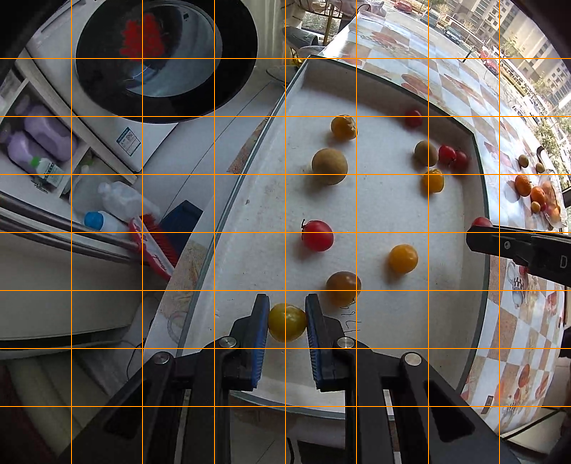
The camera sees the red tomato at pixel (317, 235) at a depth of 138 mm.
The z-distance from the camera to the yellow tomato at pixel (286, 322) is 111 mm.
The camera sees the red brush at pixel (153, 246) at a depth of 498 mm.
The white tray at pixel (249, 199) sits 159 mm from the camera.
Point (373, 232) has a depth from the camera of 158 mm.
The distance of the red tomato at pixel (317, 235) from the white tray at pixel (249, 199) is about 58 mm.
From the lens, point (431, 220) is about 166 mm away.
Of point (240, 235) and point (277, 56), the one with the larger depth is point (277, 56).
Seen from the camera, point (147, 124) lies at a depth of 604 mm.
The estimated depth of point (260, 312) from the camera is 100 mm.
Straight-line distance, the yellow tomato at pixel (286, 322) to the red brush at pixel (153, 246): 522 mm.
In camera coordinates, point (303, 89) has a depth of 191 mm.
